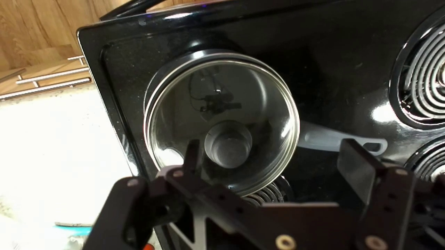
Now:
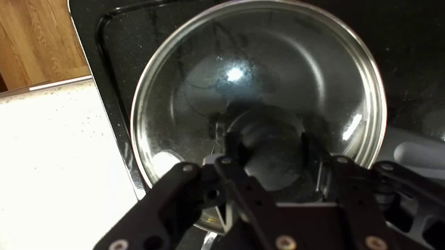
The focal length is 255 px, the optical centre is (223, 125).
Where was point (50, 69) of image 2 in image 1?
[13, 50]
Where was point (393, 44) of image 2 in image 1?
[309, 64]
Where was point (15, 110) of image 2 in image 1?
[24, 109]
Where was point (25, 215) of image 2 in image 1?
[35, 191]
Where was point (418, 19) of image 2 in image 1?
[324, 48]
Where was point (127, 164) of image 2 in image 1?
[124, 149]
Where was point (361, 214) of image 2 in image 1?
on the gripper
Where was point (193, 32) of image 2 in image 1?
[176, 73]
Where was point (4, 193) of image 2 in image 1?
[16, 175]
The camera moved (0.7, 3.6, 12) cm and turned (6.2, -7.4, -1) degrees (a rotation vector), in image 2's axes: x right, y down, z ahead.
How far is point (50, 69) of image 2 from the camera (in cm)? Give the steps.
In image 1: (13, 50)
Lens distortion: small
Corrected for the turn = (13, 50) rotated by (-6.2, 7.4, 1) degrees = (68, 81)
Parallax in x = 68 − 50 = 18 px
Pixels from centre = 68 − 223 = -155 px
Depth = (focal length × move right − pixels from centre × move ahead) ÷ parallax = (255 × 0.7 − (-155) × 12) ÷ 18 = (178.5 − (-1860)) ÷ 18 = 2038.5 ÷ 18 = 113.2 cm
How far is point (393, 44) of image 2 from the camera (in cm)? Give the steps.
In image 1: (309, 64)
Lens distortion: small
Corrected for the turn = (309, 64) rotated by (-6.2, 7.4, 1) degrees = (346, 92)
Parallax in y = 92 − 44 = 48 px
Pixels from centre = 92 − 125 = -33 px
Depth = (focal length × move down − pixels from centre × move ahead) ÷ parallax = (255 × 3.6 − (-33) × 12) ÷ 48 = (918 − (-396)) ÷ 48 = 1314 ÷ 48 = 27.4 cm
